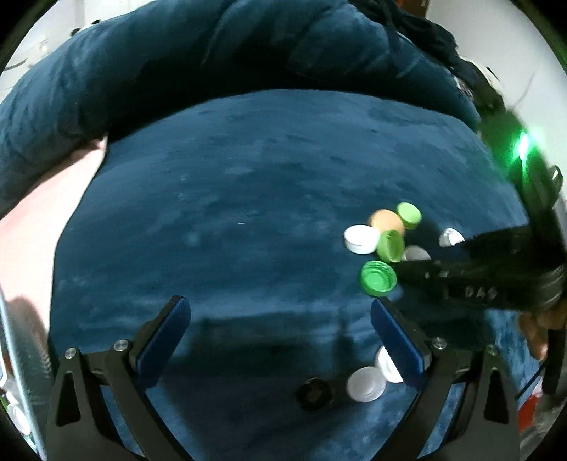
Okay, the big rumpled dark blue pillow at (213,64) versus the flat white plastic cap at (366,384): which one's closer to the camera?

the flat white plastic cap

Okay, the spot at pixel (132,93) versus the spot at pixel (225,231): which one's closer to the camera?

the spot at pixel (225,231)

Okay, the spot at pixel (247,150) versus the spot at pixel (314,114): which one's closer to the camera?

the spot at pixel (247,150)

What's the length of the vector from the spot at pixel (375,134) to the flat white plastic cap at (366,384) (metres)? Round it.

0.36 metres

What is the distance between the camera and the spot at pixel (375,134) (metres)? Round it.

0.33 metres

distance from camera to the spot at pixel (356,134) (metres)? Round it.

0.32 metres

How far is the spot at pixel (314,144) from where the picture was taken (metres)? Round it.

0.29 metres

